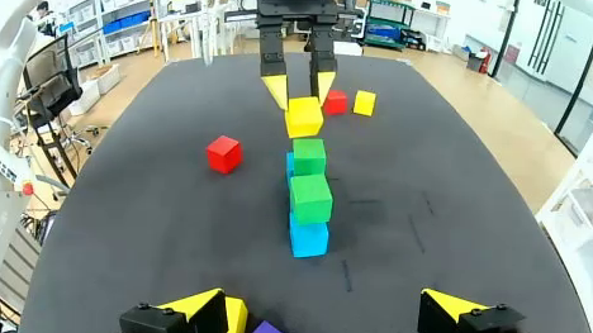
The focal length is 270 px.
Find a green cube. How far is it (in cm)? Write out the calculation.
Pixel: (312, 199)
Endpoints: (311, 175), (311, 223)
Apparent size = 223 - 175 = 48 px
Actual size ≈ 4.0 cm
Depth = focal length × actual size / apparent size = 270 × 4.0 / 48 = 22.5 cm
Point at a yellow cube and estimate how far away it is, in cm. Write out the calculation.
Pixel: (303, 117)
Endpoints: (285, 119), (323, 115)
Apparent size = √((323 - 285)² + (119 - 115)²) = 38 px
Actual size ≈ 3.6 cm
Depth = focal length × actual size / apparent size = 270 × 3.6 / 38 = 25.6 cm
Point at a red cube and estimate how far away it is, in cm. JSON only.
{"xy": [224, 152], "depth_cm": 28.3}
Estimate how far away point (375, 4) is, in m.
3.127
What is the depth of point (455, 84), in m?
2.778
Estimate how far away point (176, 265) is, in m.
0.215
